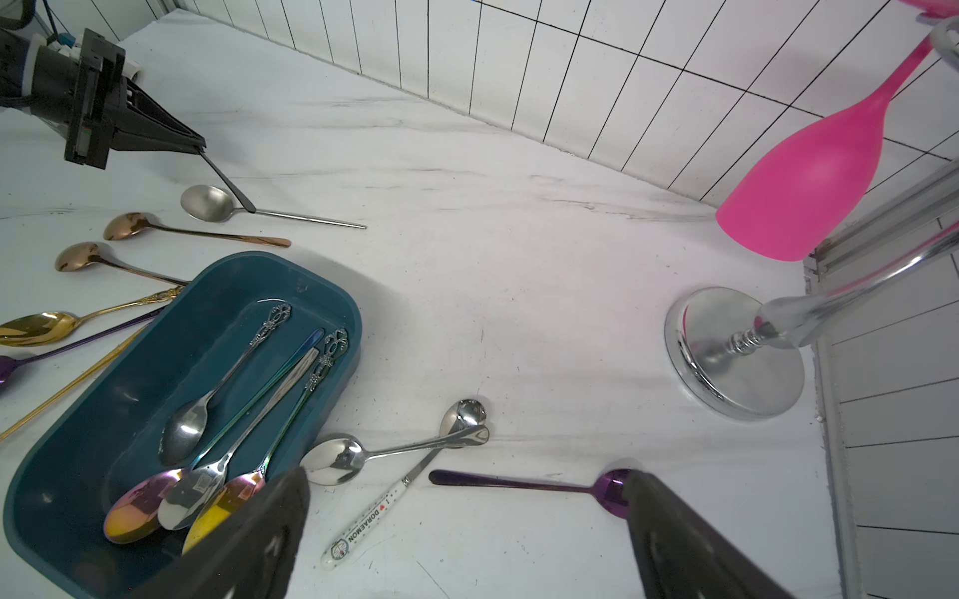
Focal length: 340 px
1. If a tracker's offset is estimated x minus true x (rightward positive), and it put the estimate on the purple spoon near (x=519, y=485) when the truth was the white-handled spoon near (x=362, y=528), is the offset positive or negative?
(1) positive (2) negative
(1)
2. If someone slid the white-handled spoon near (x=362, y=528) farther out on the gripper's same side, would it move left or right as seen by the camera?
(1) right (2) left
(2)
